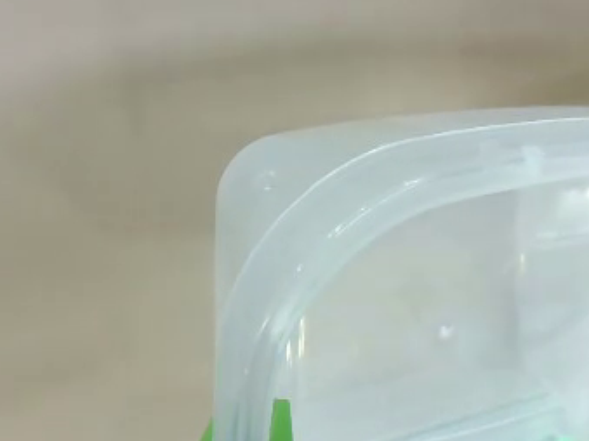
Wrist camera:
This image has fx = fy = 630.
estimated 3D distance, the surface at (32,332) to the surface at (247,91) (metres): 0.175
the surface at (32,332) range from camera (metres): 0.320
the surface at (176,276) z-depth (metres): 0.338
estimated depth of the surface at (324,9) (metres): 0.321
the surface at (188,224) camera range (metres): 0.331
camera range to the surface at (112,353) (metres): 0.338
distance from the surface at (324,9) to the surface at (160,210) (metres): 0.137
